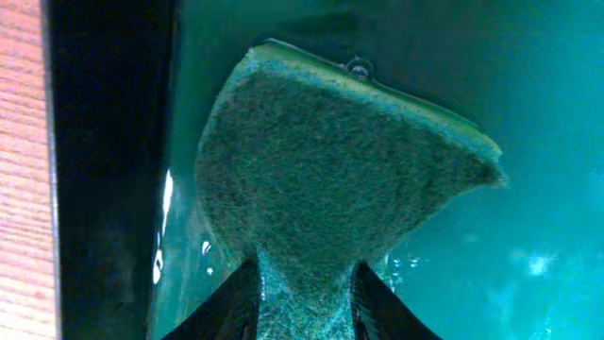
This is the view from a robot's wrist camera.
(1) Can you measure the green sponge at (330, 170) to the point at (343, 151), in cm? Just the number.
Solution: 0.6
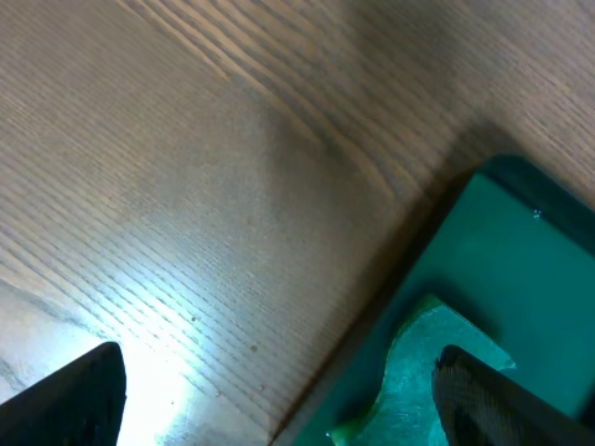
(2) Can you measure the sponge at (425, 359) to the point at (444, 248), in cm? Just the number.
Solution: 7.6
